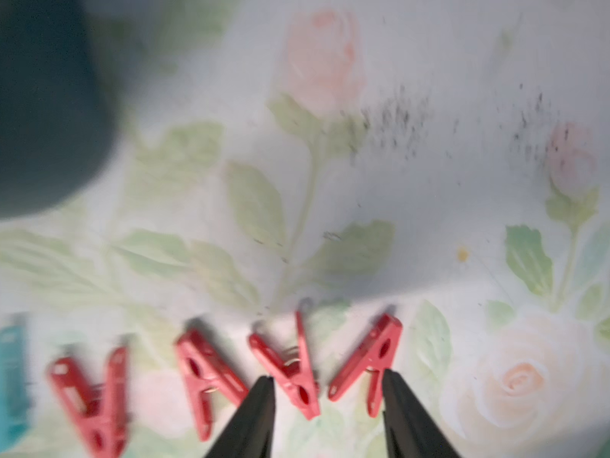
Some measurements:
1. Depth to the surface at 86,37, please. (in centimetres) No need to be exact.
13
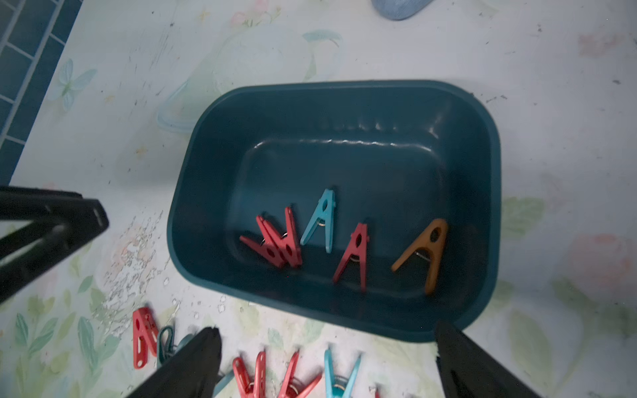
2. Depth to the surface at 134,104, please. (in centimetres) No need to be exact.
35
